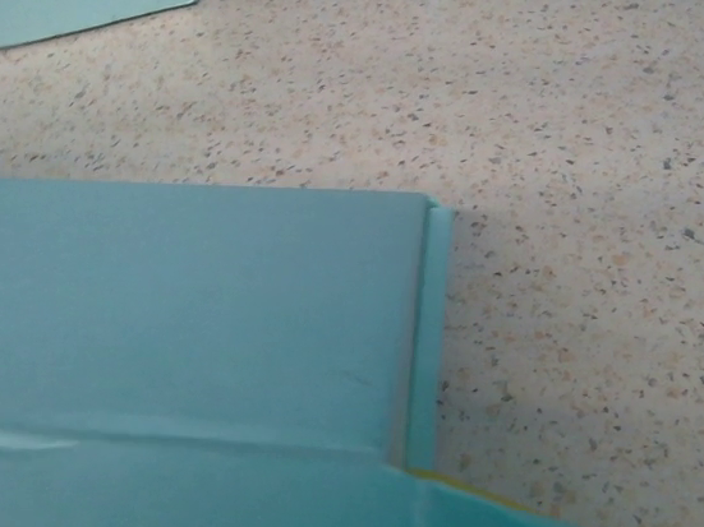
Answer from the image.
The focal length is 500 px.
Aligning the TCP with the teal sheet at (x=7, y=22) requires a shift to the left.
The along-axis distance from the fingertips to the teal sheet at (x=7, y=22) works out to 0.21 meters.
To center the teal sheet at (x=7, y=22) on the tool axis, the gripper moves 0.18 meters to the left and 0.09 meters up.
